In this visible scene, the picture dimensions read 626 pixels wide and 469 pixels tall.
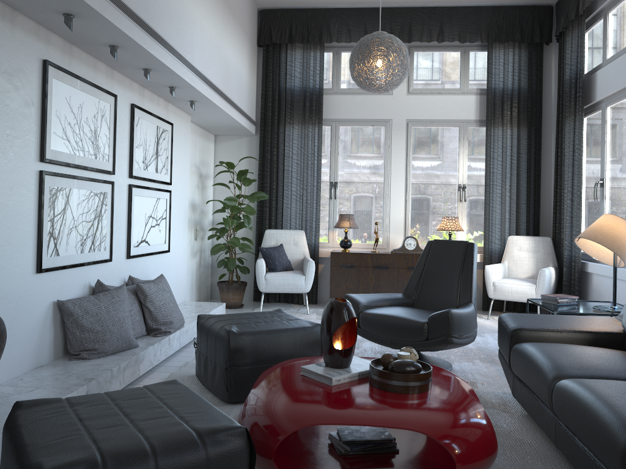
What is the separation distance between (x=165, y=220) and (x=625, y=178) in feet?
12.5

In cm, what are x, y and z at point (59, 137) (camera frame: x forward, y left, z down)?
(289, 135, -40)

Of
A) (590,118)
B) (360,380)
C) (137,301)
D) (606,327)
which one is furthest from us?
(590,118)

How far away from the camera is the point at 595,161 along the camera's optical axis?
5078 millimetres

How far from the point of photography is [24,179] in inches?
103

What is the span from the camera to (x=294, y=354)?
2863mm

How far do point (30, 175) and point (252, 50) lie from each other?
3.65 metres

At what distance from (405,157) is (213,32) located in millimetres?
2603

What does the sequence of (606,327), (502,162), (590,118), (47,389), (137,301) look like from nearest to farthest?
(47,389) < (606,327) < (137,301) < (590,118) < (502,162)

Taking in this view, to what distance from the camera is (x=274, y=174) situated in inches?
238

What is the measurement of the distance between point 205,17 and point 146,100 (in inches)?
31.2

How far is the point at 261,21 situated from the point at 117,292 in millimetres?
3926

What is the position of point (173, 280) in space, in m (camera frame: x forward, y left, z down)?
(4.72, 1.22, 0.59)

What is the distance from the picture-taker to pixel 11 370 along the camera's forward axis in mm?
2567

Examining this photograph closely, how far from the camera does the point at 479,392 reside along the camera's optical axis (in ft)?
9.85

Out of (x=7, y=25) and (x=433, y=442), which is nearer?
(x=433, y=442)

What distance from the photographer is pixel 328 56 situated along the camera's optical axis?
20.2 feet

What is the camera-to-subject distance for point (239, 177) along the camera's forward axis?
220 inches

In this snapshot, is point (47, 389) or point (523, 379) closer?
point (47, 389)

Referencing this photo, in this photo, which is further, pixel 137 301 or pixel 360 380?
pixel 137 301

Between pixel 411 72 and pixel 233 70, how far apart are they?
2095 mm

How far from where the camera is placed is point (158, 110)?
169 inches

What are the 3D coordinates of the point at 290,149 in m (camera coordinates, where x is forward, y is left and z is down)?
(6.06, 0.25, -0.70)
